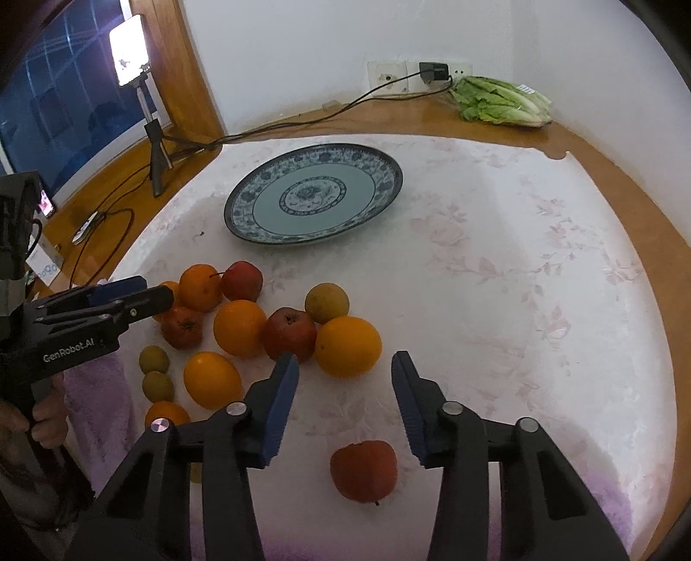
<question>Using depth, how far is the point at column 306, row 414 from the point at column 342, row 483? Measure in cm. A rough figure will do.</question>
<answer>About 5 cm</answer>
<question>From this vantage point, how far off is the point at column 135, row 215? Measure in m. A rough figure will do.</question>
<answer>About 0.35 m</answer>
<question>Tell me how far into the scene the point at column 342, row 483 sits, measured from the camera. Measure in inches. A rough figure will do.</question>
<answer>About 4 in</answer>
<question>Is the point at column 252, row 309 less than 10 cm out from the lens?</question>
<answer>No</answer>
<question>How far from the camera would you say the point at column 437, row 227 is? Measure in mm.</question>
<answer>About 206 mm</answer>
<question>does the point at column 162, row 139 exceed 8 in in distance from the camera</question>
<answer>Yes</answer>
